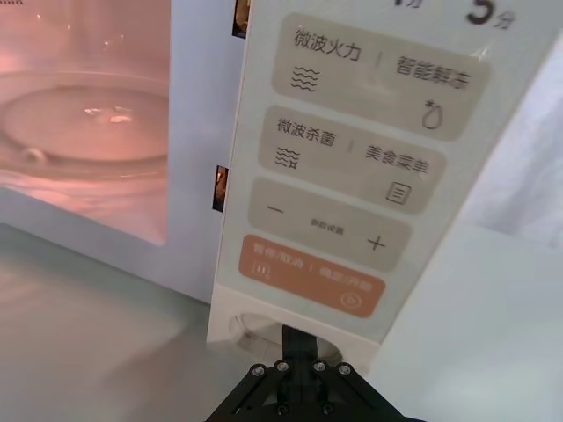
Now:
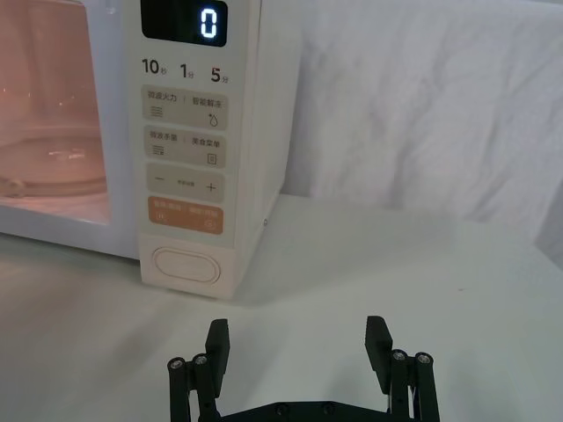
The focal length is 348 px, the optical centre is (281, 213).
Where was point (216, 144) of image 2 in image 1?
[420, 167]
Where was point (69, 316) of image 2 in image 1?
[89, 397]
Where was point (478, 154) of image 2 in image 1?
out of view
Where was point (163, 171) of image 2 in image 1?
[286, 199]
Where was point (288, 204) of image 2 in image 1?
hidden
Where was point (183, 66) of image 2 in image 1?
out of view
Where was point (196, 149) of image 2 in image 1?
[371, 168]
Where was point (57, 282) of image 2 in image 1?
[78, 322]
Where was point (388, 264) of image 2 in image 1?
[545, 337]
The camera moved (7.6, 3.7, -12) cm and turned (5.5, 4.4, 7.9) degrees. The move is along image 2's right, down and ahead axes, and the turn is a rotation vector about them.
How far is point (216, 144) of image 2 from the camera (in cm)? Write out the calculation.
Same point in image 1: (420, 167)
Lens distortion: small
With the camera's turn undone = (420, 167) rotated by (-5.5, -4.4, -7.9) degrees = (384, 185)
Disparity in x = 384 - 216 = 168 px
Pixels from centre = 384 - 281 = 103 px
Depth = (focal length · move right - pixels from centre · move ahead) / disparity = (348 · 7.6 - 103 · (-12)) / 168 = (2644.8 - (-1236)) / 168 = 3880.8 / 168 = 23.1 cm
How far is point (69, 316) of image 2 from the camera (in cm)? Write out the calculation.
Same point in image 1: (89, 397)
Lens distortion: small
With the camera's turn undone = (89, 397) rotated by (-5.5, -4.4, -7.9) degrees = (72, 482)
Disparity in y = 482 - 316 = 166 px
Pixels from centre = 482 - 213 = 269 px
Depth = (focal length · move down - pixels from centre · move ahead) / disparity = (348 · 3.7 - 269 · (-12)) / 166 = (1287.6 - (-3228)) / 166 = 4515.6 / 166 = 27.2 cm
